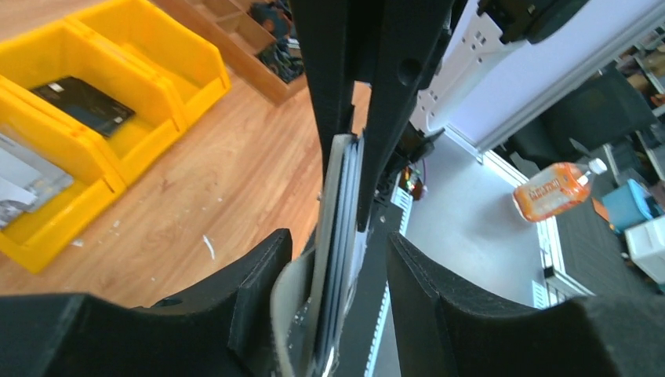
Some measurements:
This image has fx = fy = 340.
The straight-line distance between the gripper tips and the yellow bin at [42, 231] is 0.321 m.
